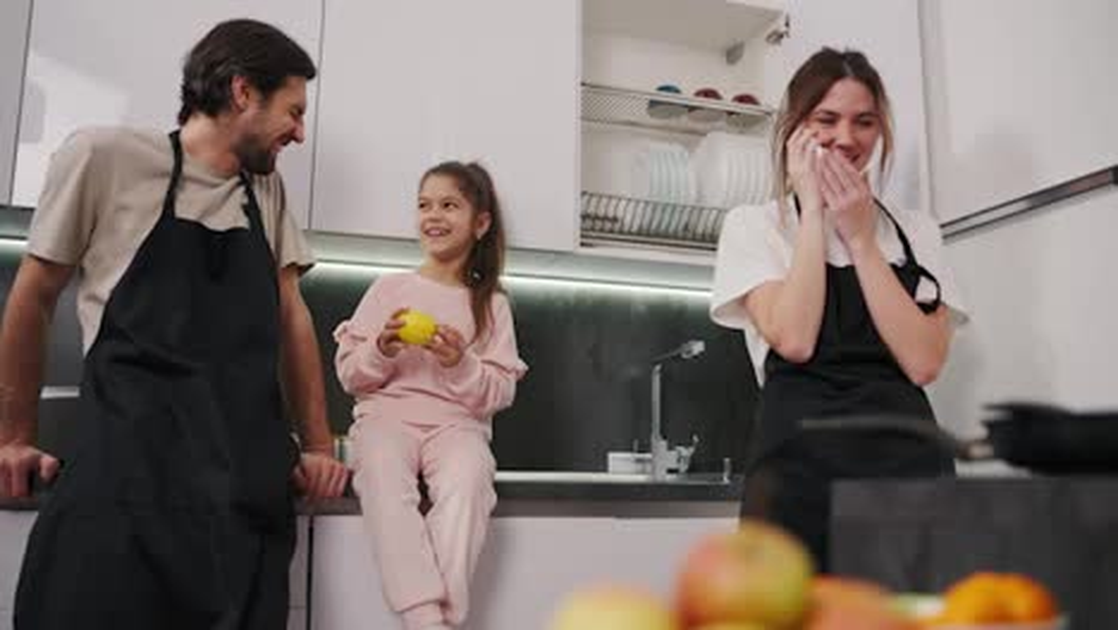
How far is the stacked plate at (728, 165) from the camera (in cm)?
202.5
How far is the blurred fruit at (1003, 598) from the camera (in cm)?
37.5
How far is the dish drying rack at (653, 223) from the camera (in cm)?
197.1
